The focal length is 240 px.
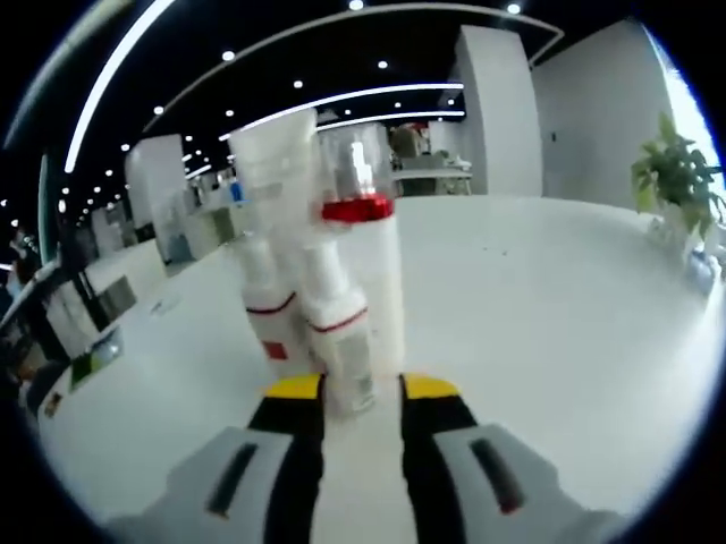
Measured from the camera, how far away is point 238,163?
12.1 centimetres

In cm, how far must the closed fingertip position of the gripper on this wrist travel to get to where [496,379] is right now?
8.9

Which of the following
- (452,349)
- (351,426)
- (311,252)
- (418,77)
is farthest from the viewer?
(418,77)

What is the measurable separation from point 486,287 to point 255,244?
0.241 m

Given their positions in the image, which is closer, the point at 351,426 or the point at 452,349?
the point at 351,426

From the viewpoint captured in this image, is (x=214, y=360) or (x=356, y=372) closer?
(x=356, y=372)

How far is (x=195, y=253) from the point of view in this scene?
2.934 meters

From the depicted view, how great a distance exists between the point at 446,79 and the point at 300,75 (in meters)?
2.747

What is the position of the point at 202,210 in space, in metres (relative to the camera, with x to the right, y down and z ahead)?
(-2.213, -0.820, 2.672)

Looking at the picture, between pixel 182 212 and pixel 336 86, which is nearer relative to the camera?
pixel 182 212

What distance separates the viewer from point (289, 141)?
11.8cm

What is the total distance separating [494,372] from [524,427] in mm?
53

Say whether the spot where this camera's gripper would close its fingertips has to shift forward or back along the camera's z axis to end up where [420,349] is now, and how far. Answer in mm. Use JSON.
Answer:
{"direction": "forward", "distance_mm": 55}

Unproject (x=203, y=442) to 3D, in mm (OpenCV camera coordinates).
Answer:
(-116, 126, 107)

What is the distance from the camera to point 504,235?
15.39 inches

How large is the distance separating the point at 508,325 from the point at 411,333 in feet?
0.306

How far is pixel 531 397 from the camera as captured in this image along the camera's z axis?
11.4 centimetres

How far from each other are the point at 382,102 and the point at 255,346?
6.074m

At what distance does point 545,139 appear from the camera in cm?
201.4

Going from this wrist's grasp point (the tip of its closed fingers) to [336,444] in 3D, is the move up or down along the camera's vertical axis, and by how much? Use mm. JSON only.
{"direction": "down", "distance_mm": 52}

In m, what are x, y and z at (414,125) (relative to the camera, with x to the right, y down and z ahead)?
(1.291, -3.574, 4.998)

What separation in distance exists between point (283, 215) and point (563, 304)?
10.99 inches

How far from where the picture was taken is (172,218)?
2948 millimetres

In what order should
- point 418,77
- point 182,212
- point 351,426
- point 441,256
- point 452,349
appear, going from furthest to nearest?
point 418,77, point 182,212, point 441,256, point 452,349, point 351,426

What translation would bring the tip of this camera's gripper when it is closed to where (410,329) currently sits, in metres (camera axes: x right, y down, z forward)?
(0.032, -0.001, 0.081)

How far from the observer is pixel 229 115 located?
3420 millimetres

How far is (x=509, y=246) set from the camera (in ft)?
1.116
